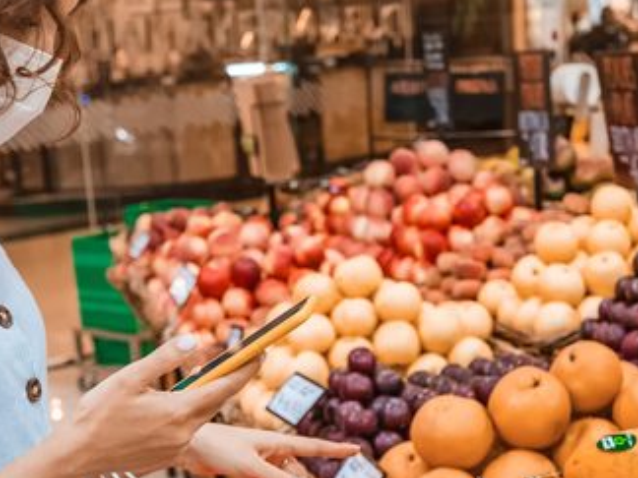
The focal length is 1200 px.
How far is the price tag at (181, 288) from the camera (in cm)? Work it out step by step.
Edge pixels: (194, 264), (174, 305)
True size ≈ 14.4 cm
Size in the image = √((194 - 174)² + (305 - 264)²) = 46 px
Distance from the camera = focal length × true size / size in the image = 1200 × 14.4 / 46 = 375.7 cm
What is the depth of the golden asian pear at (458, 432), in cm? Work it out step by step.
Edge pixels: (409, 433), (495, 433)
True size ≈ 17.0 cm
Size in the image = 495 - 409 = 86 px
Distance from the camera = focal length × true size / size in the image = 1200 × 17.0 / 86 = 237.2 cm
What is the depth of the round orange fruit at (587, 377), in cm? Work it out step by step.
Edge pixels: (549, 371), (624, 371)
True size ≈ 14.6 cm
Size in the image = 624 - 549 = 75 px
Distance from the camera = focal length × true size / size in the image = 1200 × 14.6 / 75 = 233.6 cm
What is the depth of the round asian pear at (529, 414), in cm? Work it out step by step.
Edge pixels: (486, 408), (572, 408)
True size ≈ 16.4 cm
Size in the image = 572 - 486 = 86 px
Distance from the camera = focal length × true size / size in the image = 1200 × 16.4 / 86 = 228.8 cm
